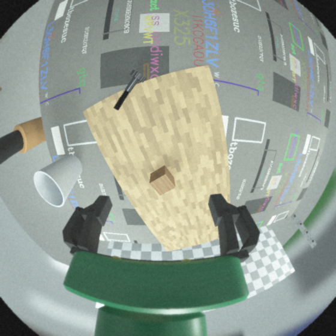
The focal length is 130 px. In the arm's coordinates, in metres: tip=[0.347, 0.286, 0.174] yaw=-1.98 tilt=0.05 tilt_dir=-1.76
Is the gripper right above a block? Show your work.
Block: pixel (162, 180)
Spot straight below the gripper: (159, 142)
Error right in the picture: about 0.002 m
Error up in the picture: about -0.067 m
Picture right, in the arm's axes = (cos(yaw), sin(yaw)) = (cos(-1.98), sin(-1.98)) = (-0.398, -0.917)
Picture up, in the arm's axes = (-sin(yaw), cos(yaw)) = (0.917, -0.398)
Move = error right * picture right + error up * picture up = 0.002 * (-0.398, -0.917) + (-0.067) * (0.917, -0.398) = (-0.062, 0.025) m
New position = tip + move = (0.347, 0.286) + (-0.062, 0.025) = (0.285, 0.311) m
Distance to move = sqrt((-0.062)^2 + 0.025^2) = 0.067 m
Lined up (within 0.02 m)? 0.067 >= 0.02, so no
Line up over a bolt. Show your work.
Bolt: pixel (130, 87)
Spot straight below the gripper: (159, 142)
Error right in the picture: about -0.046 m
Error up in the picture: about 0.109 m
Picture right, in the arm's axes = (cos(yaw), sin(yaw)) = (cos(-1.98), sin(-1.98)) = (-0.398, -0.917)
Picture up, in the arm's axes = (-sin(yaw), cos(yaw)) = (0.917, -0.398)
Move = error right * picture right + error up * picture up = -0.046 * (-0.398, -0.917) + 0.109 * (0.917, -0.398) = (0.118, -0.001) m
New position = tip + move = (0.347, 0.286) + (0.118, -0.001) = (0.465, 0.285) m
Distance to move = sqrt(0.118^2 + (-0.001)^2) = 0.118 m
Already lined up (within 0.02 m)? 0.118 >= 0.02, so no
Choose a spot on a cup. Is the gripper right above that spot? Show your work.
Cup: pixel (62, 177)
Spot straight below the gripper: (159, 142)
Error right in the picture: about -0.188 m
Error up in the picture: about -0.024 m
Picture right, in the arm's axes = (cos(yaw), sin(yaw)) = (cos(-1.98), sin(-1.98)) = (-0.398, -0.917)
Picture up, in the arm's axes = (-sin(yaw), cos(yaw)) = (0.917, -0.398)
Move = error right * picture right + error up * picture up = -0.188 * (-0.398, -0.917) + (-0.024) * (0.917, -0.398) = (0.053, 0.182) m
New position = tip + move = (0.347, 0.286) + (0.053, 0.182) = (0.400, 0.468) m
Distance to move = sqrt(0.053^2 + 0.182^2) = 0.190 m
Lined up (within 0.02 m)? 0.190 >= 0.02, so no
